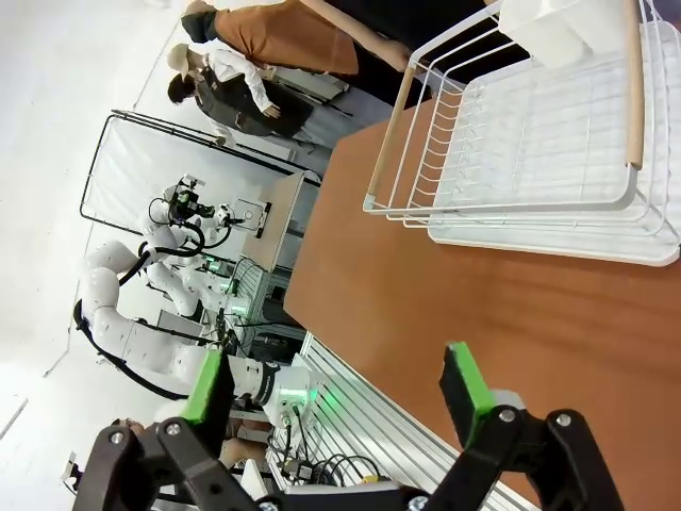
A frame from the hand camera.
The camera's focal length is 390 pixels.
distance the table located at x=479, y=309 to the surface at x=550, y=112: 299 millimetres
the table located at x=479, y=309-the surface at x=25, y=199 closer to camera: the table located at x=479, y=309
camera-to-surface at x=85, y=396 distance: 3005 millimetres
